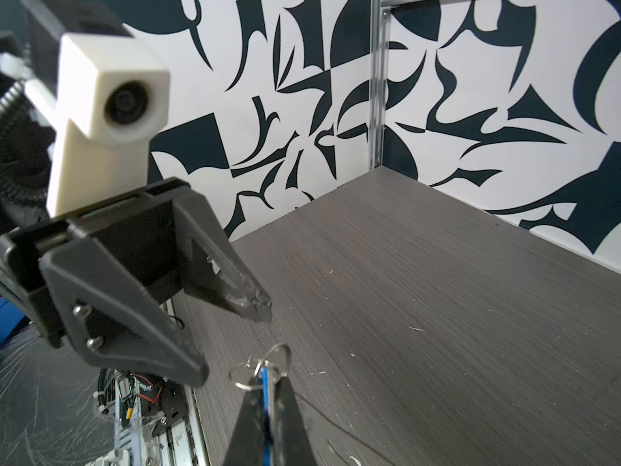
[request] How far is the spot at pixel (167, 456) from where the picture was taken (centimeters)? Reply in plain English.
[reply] Approximately 36.4 cm.
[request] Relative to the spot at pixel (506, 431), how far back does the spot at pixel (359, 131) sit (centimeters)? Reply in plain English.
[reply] About 50.2 cm.
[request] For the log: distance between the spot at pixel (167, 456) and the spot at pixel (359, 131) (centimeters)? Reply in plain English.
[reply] That's roughly 86.8 cm.
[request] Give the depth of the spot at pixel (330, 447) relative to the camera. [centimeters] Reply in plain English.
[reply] Around 37.1 cm.
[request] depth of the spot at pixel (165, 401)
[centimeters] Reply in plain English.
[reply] 41.3 cm.
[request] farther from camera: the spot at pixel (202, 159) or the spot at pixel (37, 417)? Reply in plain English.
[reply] The farther one is the spot at pixel (202, 159).
